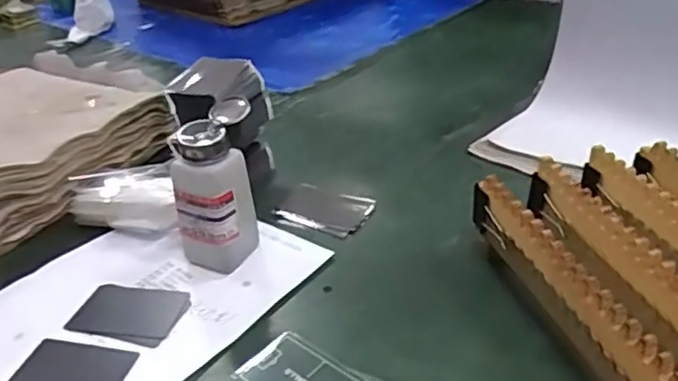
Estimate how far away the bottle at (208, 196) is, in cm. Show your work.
Edges: (198, 119), (228, 274)
Real size ≈ 13.8 cm
Size in pixels = sqrt((228 - 198)^2 + (274 - 119)^2) = 158 px
Focal length ≈ 630 px
Depth = focal length * real size / size in pixels = 630 * 13.8 / 158 = 55.0 cm
